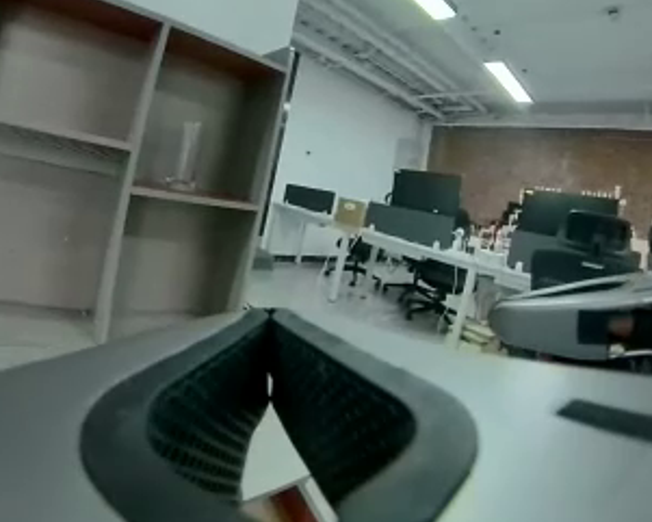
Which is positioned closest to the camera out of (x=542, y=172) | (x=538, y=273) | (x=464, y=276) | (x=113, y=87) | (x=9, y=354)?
(x=9, y=354)

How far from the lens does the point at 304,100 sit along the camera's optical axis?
369.8cm

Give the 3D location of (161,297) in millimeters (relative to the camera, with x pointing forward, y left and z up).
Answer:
(658, 342, -93)

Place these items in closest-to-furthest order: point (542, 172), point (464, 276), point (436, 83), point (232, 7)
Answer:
point (232, 7) → point (464, 276) → point (436, 83) → point (542, 172)

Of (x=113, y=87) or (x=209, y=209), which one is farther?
(x=209, y=209)

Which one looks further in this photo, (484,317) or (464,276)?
(464,276)

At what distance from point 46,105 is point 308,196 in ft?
10.315

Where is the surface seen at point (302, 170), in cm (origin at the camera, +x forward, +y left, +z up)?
(401.8, 28.9, 113.9)

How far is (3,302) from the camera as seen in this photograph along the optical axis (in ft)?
1.454

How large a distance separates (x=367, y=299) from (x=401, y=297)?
1.367ft

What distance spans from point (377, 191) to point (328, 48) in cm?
236.3

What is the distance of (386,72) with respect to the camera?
4.058 m

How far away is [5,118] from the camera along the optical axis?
0.896 ft

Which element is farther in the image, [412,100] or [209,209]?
[412,100]

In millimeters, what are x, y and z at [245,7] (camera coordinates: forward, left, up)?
(553, 167, 552)

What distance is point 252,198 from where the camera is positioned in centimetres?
62.5

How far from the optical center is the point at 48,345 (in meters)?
0.422

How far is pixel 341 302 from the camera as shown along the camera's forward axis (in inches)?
134.61

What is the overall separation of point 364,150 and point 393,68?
1.260 meters

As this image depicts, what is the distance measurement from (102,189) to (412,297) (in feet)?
11.531

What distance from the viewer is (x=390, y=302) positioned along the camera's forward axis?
375.0cm

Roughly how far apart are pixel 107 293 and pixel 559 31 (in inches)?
151.00

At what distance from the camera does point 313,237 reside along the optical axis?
4405mm
